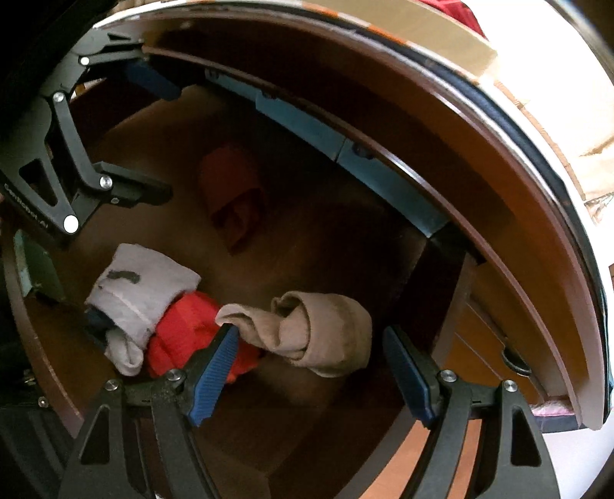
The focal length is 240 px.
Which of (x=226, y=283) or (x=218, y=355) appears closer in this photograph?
(x=218, y=355)

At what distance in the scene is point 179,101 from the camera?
0.224 metres

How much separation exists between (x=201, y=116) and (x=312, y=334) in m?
0.273

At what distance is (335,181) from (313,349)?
0.170m

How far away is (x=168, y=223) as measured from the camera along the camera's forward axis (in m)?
0.166

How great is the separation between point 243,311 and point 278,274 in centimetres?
6.5

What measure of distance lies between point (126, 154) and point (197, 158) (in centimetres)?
9.2

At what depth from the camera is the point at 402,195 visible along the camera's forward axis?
21.0cm

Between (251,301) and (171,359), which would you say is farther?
(251,301)

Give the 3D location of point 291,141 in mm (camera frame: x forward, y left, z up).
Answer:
(232, 20, 135)

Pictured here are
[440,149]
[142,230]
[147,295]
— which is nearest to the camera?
[440,149]

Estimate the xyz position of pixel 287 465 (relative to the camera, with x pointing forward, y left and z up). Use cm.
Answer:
(11.5, 1.5, -13.4)

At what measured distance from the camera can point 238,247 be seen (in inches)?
6.83

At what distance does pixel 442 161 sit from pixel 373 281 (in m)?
0.116

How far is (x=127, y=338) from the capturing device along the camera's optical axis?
9.7 centimetres

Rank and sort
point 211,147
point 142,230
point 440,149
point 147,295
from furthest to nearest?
point 211,147 > point 142,230 > point 147,295 > point 440,149

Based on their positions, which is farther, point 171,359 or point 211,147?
point 211,147

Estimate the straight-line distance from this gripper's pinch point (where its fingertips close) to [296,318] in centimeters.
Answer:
2.2

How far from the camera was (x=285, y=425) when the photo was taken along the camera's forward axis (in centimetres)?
13.3

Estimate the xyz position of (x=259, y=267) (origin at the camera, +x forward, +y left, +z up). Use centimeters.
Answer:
(17.1, 3.7, -0.2)

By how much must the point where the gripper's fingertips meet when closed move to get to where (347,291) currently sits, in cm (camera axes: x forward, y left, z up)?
(5.1, -2.7, 1.5)

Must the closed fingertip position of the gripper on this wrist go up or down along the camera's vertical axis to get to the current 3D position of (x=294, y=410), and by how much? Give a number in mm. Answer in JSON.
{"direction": "down", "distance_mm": 63}

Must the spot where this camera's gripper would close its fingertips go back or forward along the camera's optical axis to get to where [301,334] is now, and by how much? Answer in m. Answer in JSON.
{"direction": "back", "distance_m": 0.021}

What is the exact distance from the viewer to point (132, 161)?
0.176 metres

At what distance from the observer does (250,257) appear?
17.2 centimetres

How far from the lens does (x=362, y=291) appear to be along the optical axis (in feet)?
0.600

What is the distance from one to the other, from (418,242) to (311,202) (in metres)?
0.113
